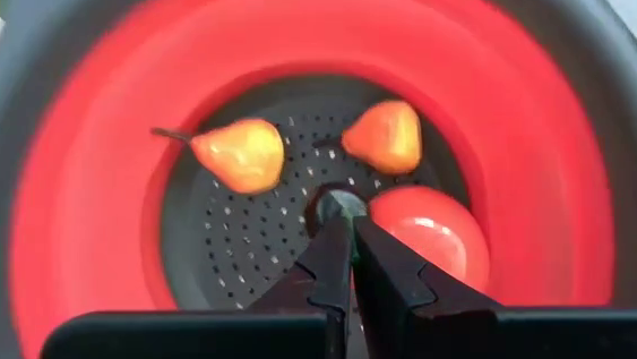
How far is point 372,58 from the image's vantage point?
0.487 feet

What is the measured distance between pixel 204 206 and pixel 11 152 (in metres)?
0.075

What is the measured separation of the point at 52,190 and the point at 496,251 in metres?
0.156

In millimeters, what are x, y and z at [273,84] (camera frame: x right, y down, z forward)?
(-20, -42, 162)

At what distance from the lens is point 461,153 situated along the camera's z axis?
154 millimetres

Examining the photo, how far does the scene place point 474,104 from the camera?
0.141 meters

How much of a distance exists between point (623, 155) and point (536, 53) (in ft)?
0.135

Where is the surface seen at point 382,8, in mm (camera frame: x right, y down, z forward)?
(23, -61, 131)

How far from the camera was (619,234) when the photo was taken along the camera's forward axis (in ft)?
0.372

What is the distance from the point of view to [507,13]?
4.58 inches

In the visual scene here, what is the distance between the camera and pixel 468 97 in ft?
0.463

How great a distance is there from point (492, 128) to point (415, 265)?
0.089 meters

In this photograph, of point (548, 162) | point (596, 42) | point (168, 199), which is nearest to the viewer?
point (596, 42)

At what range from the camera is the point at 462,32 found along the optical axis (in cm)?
12.8

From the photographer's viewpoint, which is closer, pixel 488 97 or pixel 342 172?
pixel 488 97

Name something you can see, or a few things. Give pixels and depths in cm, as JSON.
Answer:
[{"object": "red apple", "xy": [429, 227], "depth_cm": 13.2}]

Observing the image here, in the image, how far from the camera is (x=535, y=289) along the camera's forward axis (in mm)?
131

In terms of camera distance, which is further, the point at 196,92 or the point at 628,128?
the point at 196,92
